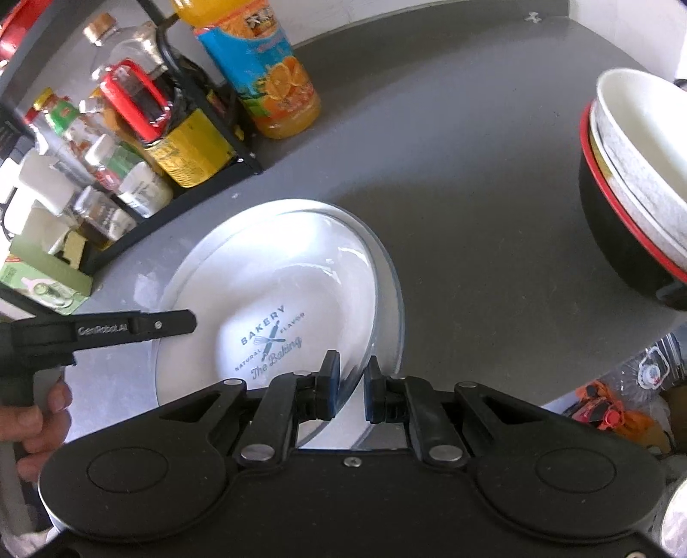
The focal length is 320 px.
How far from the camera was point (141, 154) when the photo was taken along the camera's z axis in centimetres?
30.8

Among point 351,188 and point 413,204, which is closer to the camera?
point 413,204

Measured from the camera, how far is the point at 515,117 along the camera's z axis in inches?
10.21

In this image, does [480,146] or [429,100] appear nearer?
[480,146]

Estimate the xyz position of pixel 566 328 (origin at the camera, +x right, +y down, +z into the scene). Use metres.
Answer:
(0.145, 0.030, 0.179)

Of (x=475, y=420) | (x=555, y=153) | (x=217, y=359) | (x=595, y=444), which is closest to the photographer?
(x=595, y=444)

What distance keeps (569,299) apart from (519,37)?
0.41 metres

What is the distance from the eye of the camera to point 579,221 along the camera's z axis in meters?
0.20

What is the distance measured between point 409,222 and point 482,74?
236mm

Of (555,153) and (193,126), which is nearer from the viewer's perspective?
(555,153)

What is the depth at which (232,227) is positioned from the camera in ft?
0.72

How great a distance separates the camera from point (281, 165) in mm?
327

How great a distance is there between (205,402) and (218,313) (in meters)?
0.15

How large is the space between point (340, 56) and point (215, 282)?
1.293ft

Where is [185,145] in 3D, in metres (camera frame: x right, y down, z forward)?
(-0.171, -0.142, 0.273)

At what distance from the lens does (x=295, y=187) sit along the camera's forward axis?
0.30 meters

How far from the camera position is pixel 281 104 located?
0.970 feet

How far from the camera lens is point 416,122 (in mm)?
294

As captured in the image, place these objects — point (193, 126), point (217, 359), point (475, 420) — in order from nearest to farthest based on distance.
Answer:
point (475, 420) → point (217, 359) → point (193, 126)

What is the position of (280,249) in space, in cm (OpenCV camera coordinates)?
(-4.9, -2.4, 21.3)

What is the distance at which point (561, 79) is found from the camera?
0.26 m

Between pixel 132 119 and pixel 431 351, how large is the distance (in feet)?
1.11

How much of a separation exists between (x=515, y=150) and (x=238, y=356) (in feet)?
0.93
